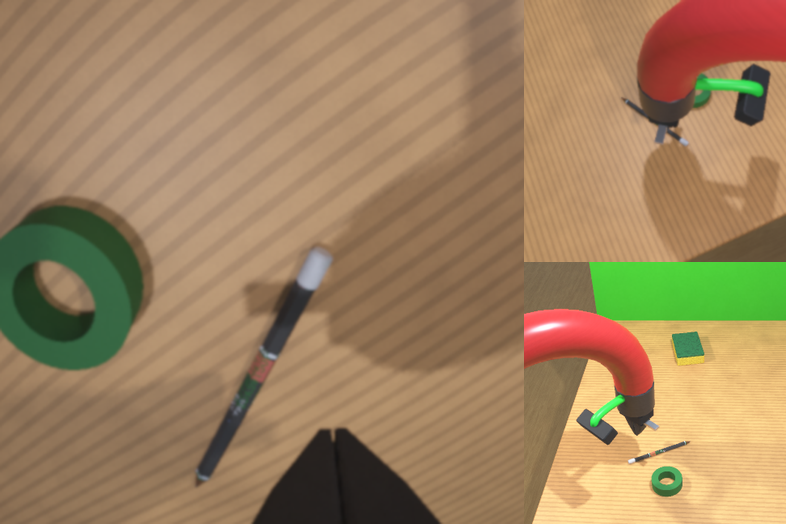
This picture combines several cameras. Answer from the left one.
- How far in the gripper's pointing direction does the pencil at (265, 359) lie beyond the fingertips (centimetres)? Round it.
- roughly 5 centimetres
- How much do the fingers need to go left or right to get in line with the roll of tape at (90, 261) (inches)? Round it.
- 3 inches to the left
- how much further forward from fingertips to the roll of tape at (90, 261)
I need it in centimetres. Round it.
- roughly 4 centimetres
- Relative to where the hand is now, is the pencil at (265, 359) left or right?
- left
